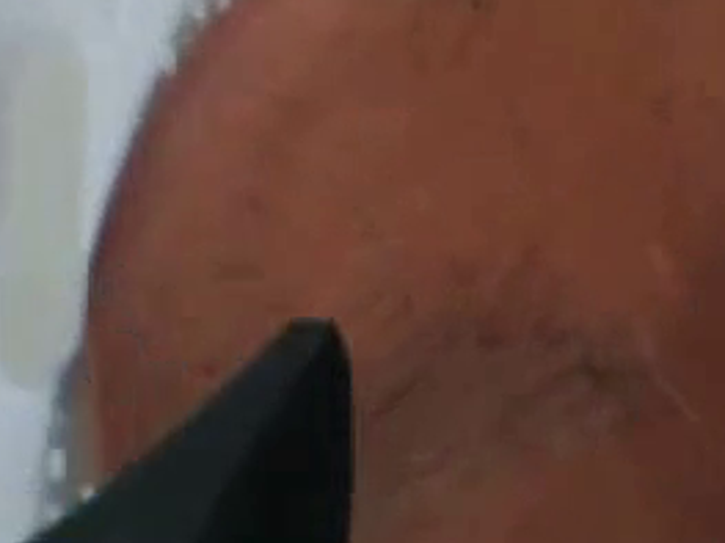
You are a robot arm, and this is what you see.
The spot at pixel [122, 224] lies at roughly 9.3 inches from the camera.
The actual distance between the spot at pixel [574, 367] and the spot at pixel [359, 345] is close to 1.4 inches.
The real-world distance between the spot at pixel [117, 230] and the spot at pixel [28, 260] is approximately 2.4 inches.
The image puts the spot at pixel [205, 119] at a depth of 8.9 inches.
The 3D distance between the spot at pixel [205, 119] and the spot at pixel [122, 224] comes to 1.0 inches.
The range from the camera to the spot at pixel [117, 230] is 9.4 inches.
